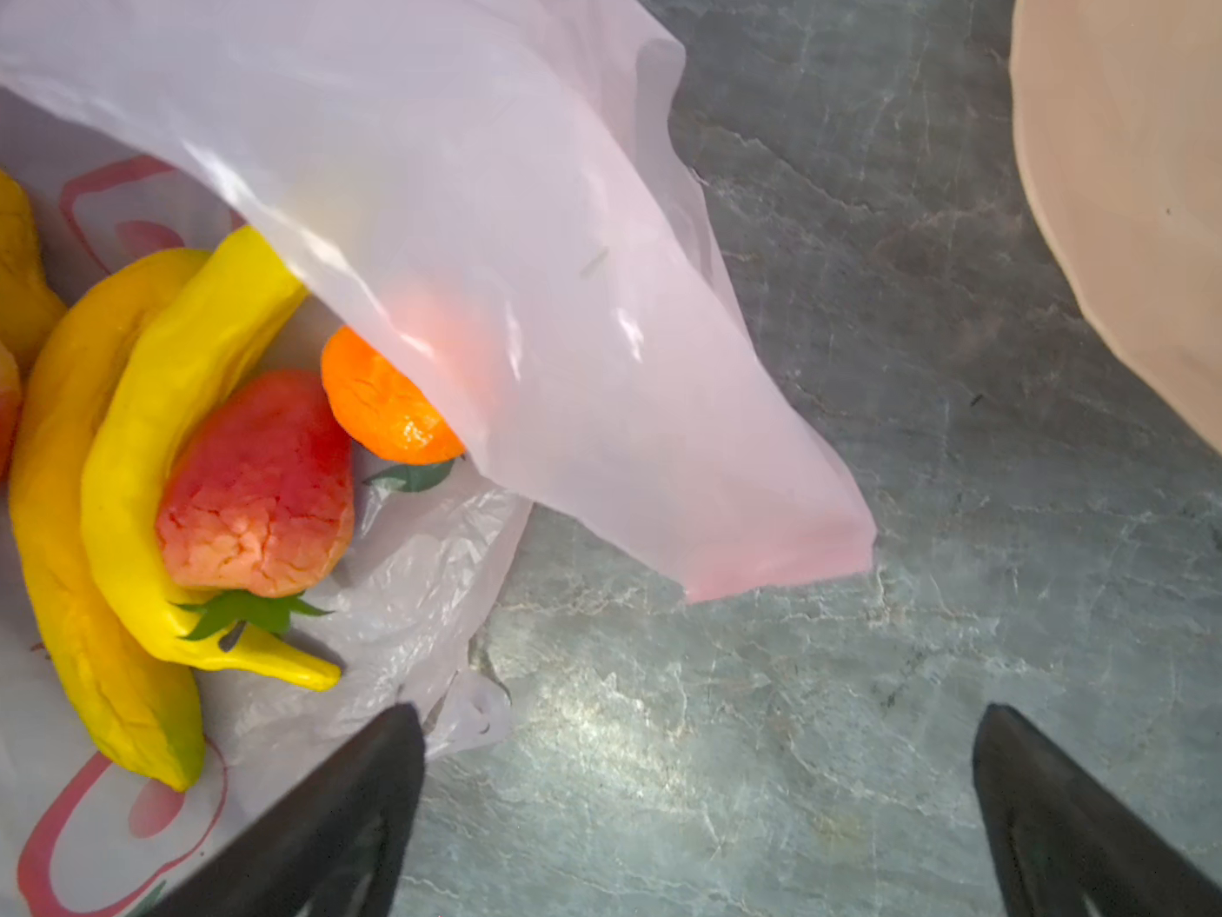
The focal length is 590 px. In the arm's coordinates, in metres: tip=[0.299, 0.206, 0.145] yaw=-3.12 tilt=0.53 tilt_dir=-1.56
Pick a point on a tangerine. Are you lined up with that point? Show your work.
Tangerine: pixel (384, 404)
Going straight down, the gripper lands at: (691, 575)
Offset right in the picture ≈ -0.102 m
Offset up in the picture ≈ 0.058 m
Picture right, in the arm's axes = (cos(yaw), sin(yaw)) = (cos(-3.12), sin(-3.12)) = (-1.000, -0.022)
Picture up, in the arm's axes = (-sin(yaw), cos(yaw)) = (0.022, -1.000)
Move = offset right * picture right + offset up * picture up = -0.102 * (-1.000, -0.022) + 0.058 * (0.022, -1.000) = (0.103, -0.056) m
Goal = tip + move = (0.299, 0.206) + (0.103, -0.056) = (0.402, 0.150) m
Distance to move = sqrt(0.103^2 + (-0.056)^2) = 0.117 m
Lined up (within 0.02 m)? 0.117 >= 0.02, so no
